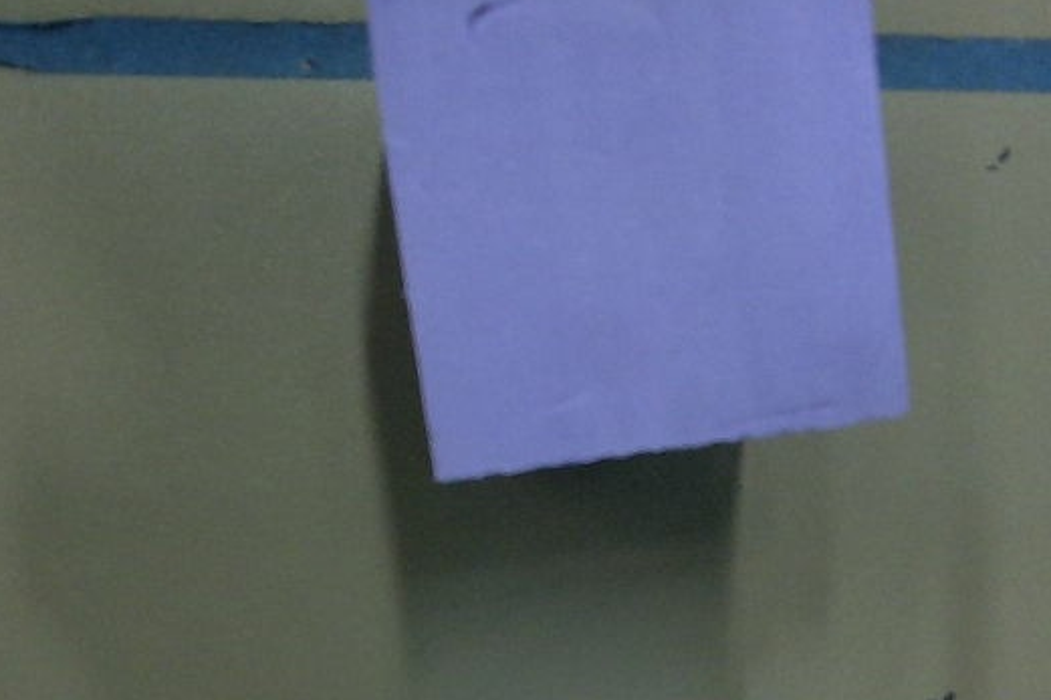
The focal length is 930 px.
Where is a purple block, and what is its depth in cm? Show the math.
Pixel: (638, 208)
Edge pixels: (395, 232), (886, 168)
Size in the image = √((886 − 395)² + (232 − 168)²) = 495 px
Physical size ≈ 6.0 cm
Distance = focal length × physical size ÷ size in the image = 930 × 6.0 ÷ 495 = 11.3 cm
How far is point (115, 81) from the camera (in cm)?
16.3
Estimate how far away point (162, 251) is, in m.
0.165
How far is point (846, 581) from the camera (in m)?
0.180
